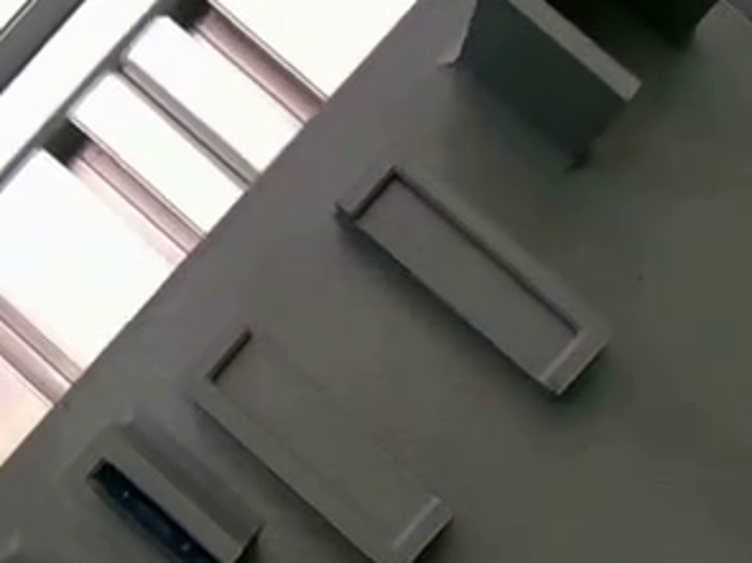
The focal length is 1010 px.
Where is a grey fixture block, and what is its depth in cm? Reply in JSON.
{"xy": [409, 215], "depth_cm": 20.1}
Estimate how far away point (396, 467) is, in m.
0.198
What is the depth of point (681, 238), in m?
0.207
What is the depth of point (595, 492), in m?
0.205
